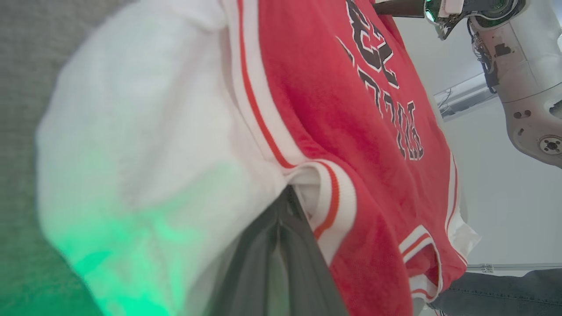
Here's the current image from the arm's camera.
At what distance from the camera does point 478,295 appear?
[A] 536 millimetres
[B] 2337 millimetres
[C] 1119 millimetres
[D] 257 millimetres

A

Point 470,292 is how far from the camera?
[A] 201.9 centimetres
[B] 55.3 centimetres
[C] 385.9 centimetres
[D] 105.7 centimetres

B

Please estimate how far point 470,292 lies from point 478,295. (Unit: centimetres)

1.9 centimetres

